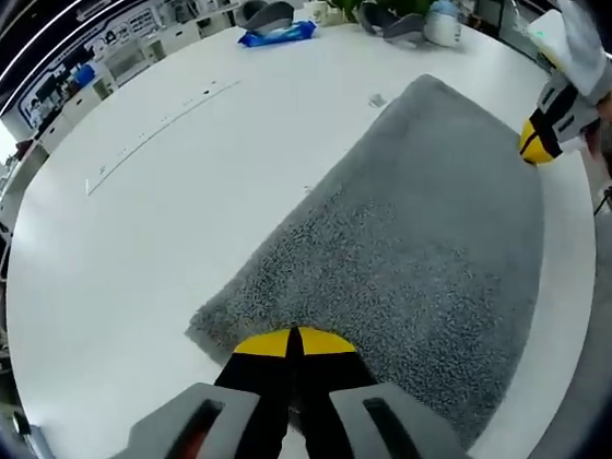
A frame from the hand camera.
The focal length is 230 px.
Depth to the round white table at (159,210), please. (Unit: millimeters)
184 mm
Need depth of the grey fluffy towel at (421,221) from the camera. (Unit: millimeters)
139 mm
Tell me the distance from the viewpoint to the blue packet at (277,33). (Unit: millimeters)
371 mm
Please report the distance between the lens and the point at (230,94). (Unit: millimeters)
273 mm
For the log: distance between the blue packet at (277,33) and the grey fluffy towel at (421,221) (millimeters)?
505 mm
